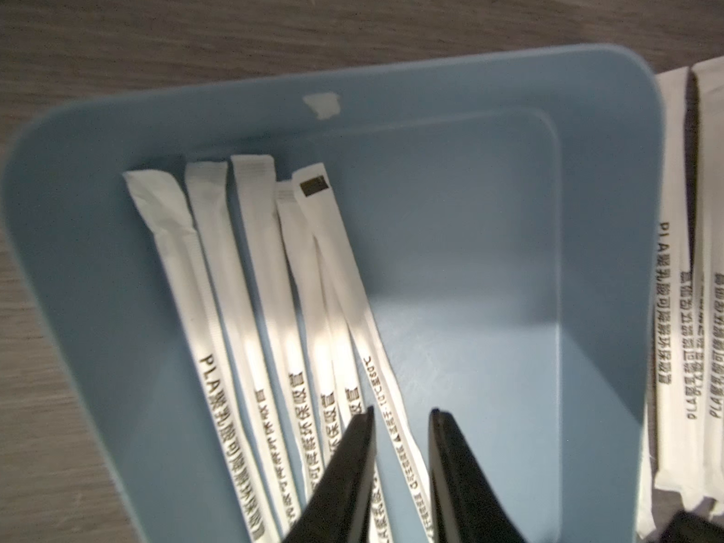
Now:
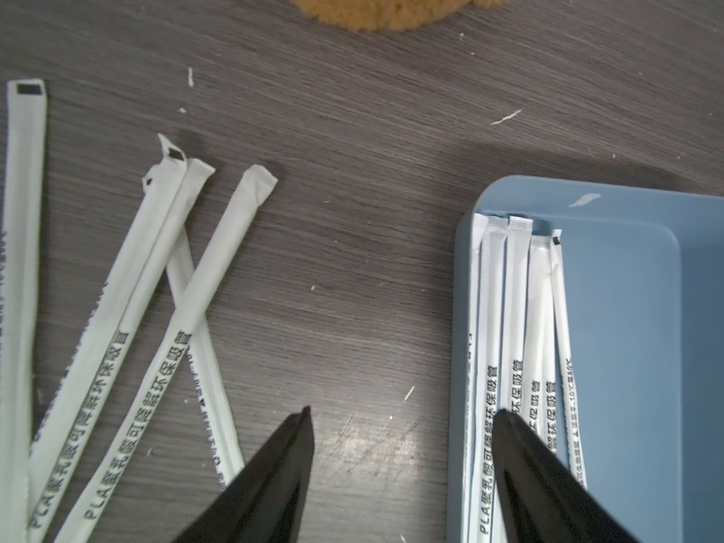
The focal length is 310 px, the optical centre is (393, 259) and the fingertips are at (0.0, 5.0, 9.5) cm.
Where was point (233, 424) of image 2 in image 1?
out of view
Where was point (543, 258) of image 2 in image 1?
[298, 219]
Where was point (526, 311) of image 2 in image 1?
[296, 301]
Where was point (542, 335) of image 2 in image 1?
[324, 330]
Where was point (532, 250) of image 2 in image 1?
[281, 208]
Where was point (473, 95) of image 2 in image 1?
out of view
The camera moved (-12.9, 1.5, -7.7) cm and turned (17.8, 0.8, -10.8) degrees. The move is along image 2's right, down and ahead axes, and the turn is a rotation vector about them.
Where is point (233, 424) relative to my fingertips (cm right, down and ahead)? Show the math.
In image 1: out of view, so can't triangulate
Estimated depth: about 16.4 cm
Right of the camera: about -8.5 cm
Down from the camera: about 8.2 cm
Offset = (right, down, depth) - fingertips = (-8.5, 8.2, 16.4) - (0.0, 5.0, 9.5) = (-8.5, 3.2, 6.9) cm
Between the fingers? no
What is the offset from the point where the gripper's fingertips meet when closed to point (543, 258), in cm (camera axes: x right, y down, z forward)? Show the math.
In image 1: (298, 219)
Lens distortion: small
Without the rotation = (298, 219) rotated by (-17.8, -0.8, 10.8) degrees = (293, 298)
Shift in x = 293 - 543 = -250 px
Pixels from centre = 293 - 393 = -100 px
Depth = (focal length * move right - pixels from centre * move ahead) / shift = (310 * (-12.9) - (-100) * (-7.7)) / (-250) = (-3999 - 770) / (-250) = -4769 / (-250) = 19.1 cm
Right of the camera = (x - centre x) * depth / focal length = (543 - 393) * 19.1 / 310 = 9.2 cm
Down from the camera = (y - centre y) * depth / focal length = (258 - 259) * 19.1 / 310 = -0.1 cm
Offset = (right, down, depth) - fingertips = (9.2, -0.1, 19.1) - (0.0, 5.0, 9.5) = (9.2, -5.1, 9.6) cm
Between the fingers? no
